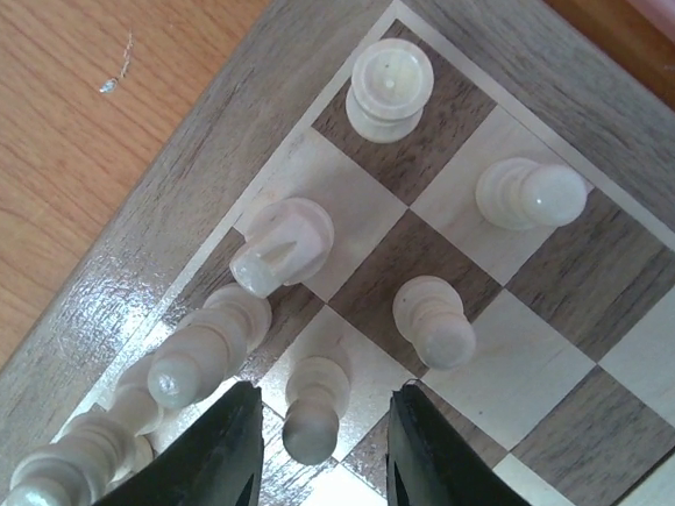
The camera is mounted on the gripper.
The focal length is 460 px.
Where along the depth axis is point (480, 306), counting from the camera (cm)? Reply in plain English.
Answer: From where the picture was taken, point (480, 306) is about 11.0 cm away.
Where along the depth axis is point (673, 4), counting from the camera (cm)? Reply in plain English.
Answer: From where the picture was taken, point (673, 4) is about 11.4 cm away.
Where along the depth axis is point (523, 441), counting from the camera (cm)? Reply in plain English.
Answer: From where the picture was taken, point (523, 441) is about 11.5 cm away.
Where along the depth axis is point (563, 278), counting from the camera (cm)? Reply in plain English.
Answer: From where the picture was taken, point (563, 278) is about 10.8 cm away.
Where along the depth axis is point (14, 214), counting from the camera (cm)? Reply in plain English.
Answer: From where the picture was taken, point (14, 214) is about 13.8 cm away.
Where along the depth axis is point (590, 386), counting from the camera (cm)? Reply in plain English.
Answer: From where the picture was taken, point (590, 386) is about 11.2 cm away.
